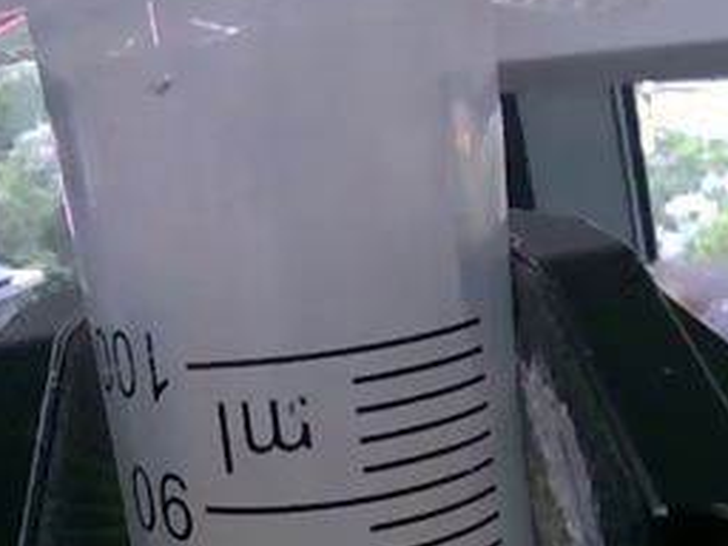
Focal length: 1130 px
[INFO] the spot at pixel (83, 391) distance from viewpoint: 8.1 cm.
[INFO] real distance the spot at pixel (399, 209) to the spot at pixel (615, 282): 1.6 cm.
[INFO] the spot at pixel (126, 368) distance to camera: 8.1 cm.
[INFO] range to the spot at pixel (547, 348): 8.1 cm.
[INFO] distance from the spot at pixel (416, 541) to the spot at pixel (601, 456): 1.7 cm.
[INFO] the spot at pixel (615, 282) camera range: 8.1 cm.
